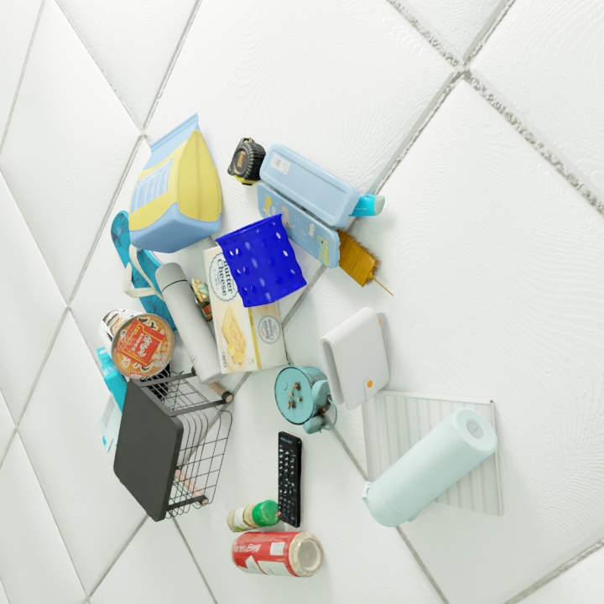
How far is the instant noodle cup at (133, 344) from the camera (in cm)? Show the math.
Edge pixels: (104, 332), (172, 332)
Physical size ≈ 12.8 cm
Apparent size = 172 - 104 = 68 px
Focal length ≈ 770 px
Distance = focal length × physical size / apparent size = 770 × 12.8 / 68 = 144.9 cm
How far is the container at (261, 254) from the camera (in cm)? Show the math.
Edge pixels: (246, 225), (278, 300)
Physical size ≈ 12.2 cm
Apparent size = √((278 - 246)² + (300 - 225)²) = 82 px
Distance = focal length × physical size / apparent size = 770 × 12.2 / 82 = 114.6 cm
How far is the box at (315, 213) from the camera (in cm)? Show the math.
Edge pixels: (260, 166), (351, 220)
Physical size ≈ 15.3 cm
Apparent size = √((351 - 260)² + (220 - 166)²) = 106 px
Distance = focal length × physical size / apparent size = 770 × 15.3 / 106 = 111.1 cm
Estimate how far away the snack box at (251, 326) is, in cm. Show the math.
Edge pixels: (216, 245), (238, 372)
Physical size ≈ 20.6 cm
Apparent size = √((238 - 216)² + (372 - 245)²) = 129 px
Distance = focal length × physical size / apparent size = 770 × 20.6 / 129 = 123.0 cm
